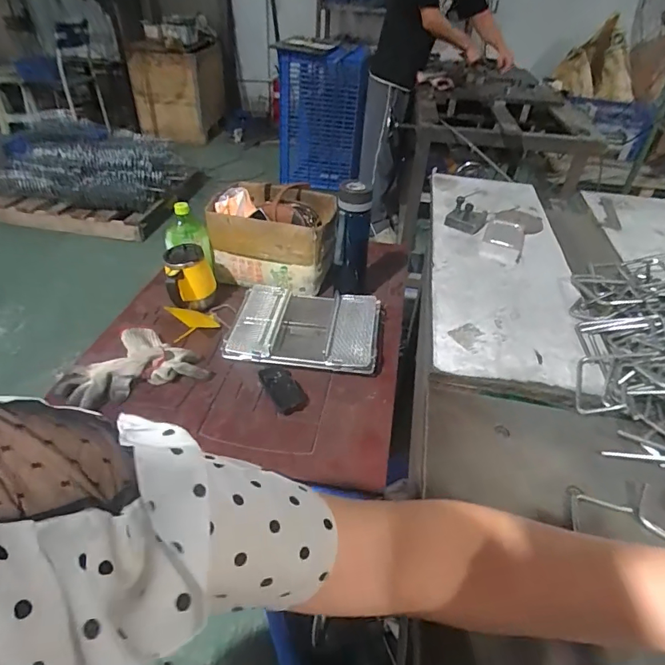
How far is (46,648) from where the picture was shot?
0.194m

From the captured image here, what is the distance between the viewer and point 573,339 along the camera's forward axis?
619 mm

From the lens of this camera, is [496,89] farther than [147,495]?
Yes

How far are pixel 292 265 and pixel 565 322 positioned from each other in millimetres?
619

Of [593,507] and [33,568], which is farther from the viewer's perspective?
[593,507]

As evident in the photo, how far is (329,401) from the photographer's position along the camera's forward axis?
861mm

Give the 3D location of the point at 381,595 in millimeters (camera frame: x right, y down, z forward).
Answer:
(33, 177, 300)

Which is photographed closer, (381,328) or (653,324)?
(653,324)

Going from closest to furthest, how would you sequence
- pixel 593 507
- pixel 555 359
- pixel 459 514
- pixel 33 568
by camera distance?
pixel 33 568 → pixel 459 514 → pixel 593 507 → pixel 555 359

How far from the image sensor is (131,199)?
2.624 m

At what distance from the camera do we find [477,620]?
296 millimetres

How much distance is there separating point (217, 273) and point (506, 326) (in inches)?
29.40

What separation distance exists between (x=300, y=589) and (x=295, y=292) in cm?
85.7

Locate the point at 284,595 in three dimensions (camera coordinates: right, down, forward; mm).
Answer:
(-30, 167, 282)

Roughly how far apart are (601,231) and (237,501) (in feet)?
3.101

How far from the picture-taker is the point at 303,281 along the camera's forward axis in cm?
108.4

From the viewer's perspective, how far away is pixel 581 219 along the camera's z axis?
0.961 metres

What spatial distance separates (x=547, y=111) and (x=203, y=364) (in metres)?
1.816

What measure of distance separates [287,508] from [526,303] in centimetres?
54.2

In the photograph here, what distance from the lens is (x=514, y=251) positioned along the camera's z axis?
79.1cm

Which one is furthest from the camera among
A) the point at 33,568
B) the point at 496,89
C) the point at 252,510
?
the point at 496,89

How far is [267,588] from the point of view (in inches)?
10.62

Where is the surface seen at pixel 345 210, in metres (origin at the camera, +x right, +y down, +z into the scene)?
(0.028, -0.262, 0.956)
